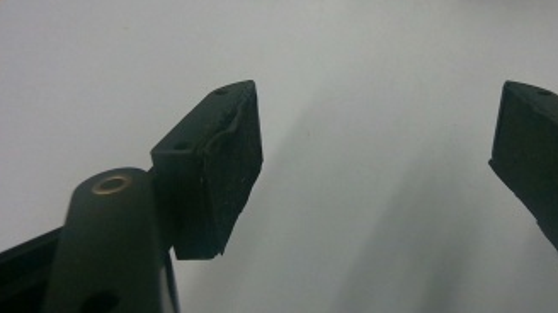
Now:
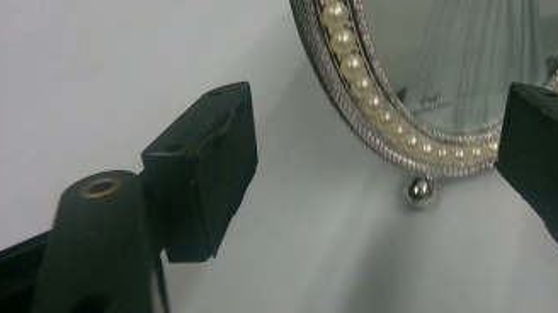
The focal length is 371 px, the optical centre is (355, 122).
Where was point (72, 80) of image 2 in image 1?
out of view
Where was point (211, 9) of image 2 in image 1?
out of view
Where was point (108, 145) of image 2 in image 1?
[201, 7]
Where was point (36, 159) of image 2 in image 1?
[159, 20]
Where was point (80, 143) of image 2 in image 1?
[184, 8]
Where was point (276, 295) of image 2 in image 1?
[315, 78]
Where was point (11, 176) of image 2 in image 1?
[146, 31]
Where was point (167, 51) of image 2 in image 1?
out of view
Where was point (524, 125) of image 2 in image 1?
on the gripper
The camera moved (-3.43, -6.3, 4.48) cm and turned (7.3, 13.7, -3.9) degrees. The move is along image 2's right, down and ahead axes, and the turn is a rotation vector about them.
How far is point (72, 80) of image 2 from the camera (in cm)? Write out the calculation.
Same point in image 1: out of view, so can't triangulate
Estimated depth ≈ 18.9 cm
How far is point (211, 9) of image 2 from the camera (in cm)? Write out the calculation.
Same point in image 1: out of view, so can't triangulate
Estimated depth ≈ 22.9 cm
